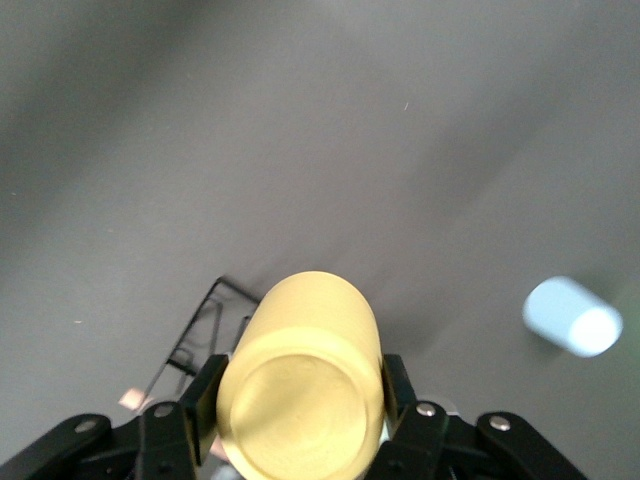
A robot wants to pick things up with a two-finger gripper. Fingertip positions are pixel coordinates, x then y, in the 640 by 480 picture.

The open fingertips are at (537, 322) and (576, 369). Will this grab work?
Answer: No

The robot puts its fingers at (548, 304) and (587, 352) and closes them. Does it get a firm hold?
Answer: Yes

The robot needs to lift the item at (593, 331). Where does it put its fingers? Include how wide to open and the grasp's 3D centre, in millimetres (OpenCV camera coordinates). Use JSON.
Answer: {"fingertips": [[553, 349], [597, 289]], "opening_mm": 88, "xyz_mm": [306, 95, 465]}

